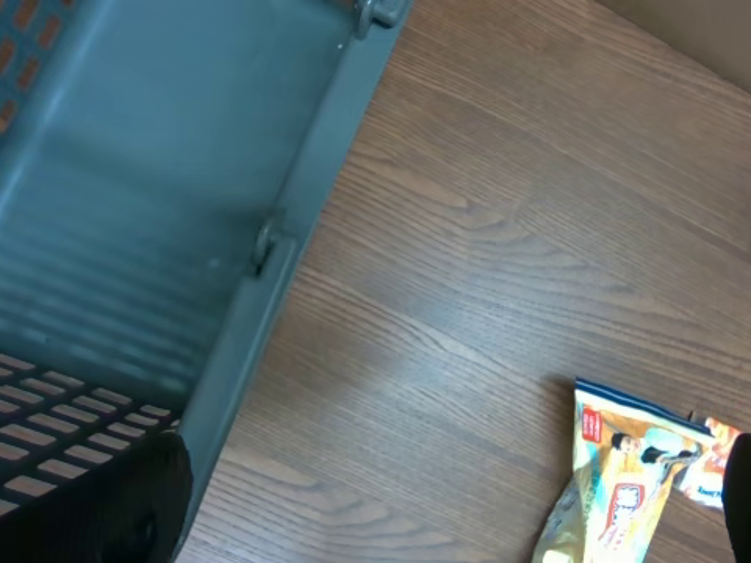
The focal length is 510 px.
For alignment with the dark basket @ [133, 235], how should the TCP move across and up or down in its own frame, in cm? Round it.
Left: 27 cm / down: 8 cm
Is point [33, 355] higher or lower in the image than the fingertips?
Higher
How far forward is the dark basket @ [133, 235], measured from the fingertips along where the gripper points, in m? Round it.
0.33 m
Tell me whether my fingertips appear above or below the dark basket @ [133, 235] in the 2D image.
Below
